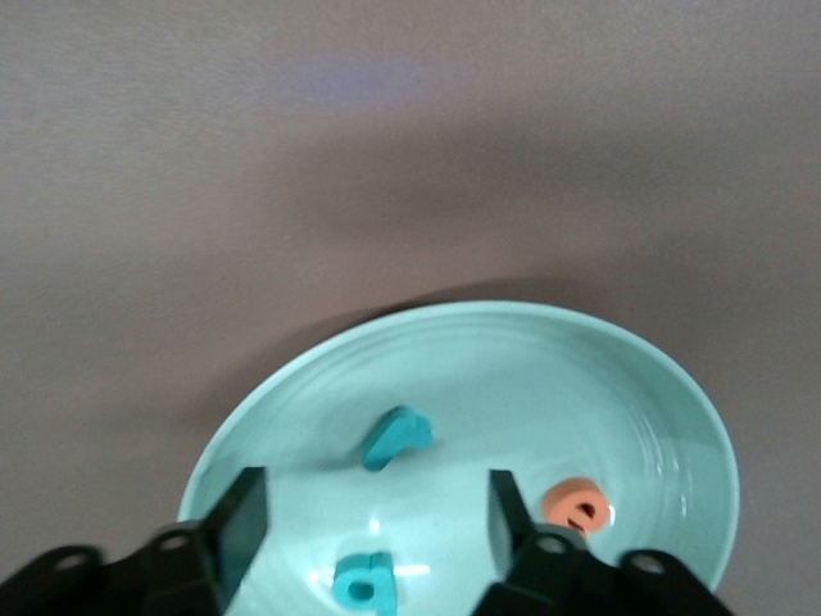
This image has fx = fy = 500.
By how much, and which way, is the green plate at (667, 385) off to the side of the gripper, in centimetres? Round it. Spell it out.
Answer:
Right: ten centimetres.
Please tell me how far I should go up or down in the tool frame to center on the green plate at (667, 385). I need it in centimetres. Round it. Spell it out.
Answer:
Up: three centimetres.
